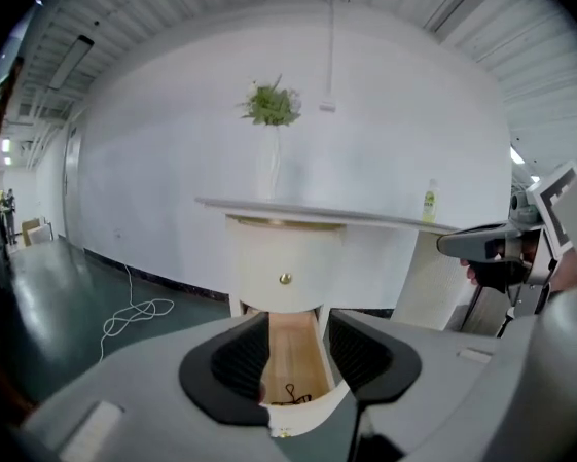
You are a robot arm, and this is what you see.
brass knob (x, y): (285, 278)
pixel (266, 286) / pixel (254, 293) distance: 47 millimetres
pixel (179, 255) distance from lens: 1018 millimetres
